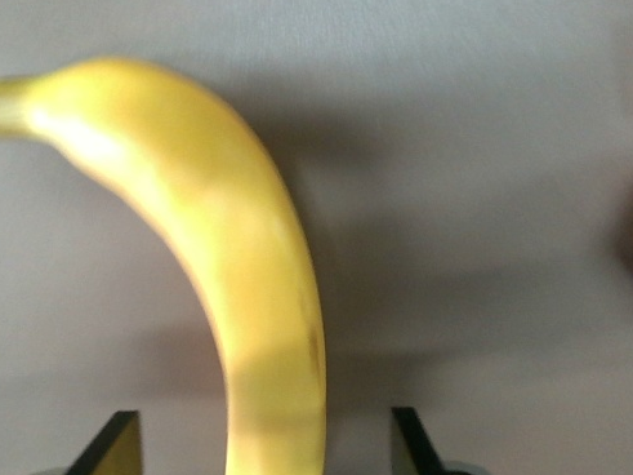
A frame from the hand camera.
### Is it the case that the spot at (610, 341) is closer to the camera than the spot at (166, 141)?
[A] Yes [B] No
B

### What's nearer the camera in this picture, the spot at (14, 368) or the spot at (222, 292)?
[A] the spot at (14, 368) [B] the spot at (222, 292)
B

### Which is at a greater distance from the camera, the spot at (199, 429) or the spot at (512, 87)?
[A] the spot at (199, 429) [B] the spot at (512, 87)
A

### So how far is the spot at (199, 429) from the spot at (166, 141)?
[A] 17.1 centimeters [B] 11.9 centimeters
B

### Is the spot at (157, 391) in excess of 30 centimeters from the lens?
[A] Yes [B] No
B

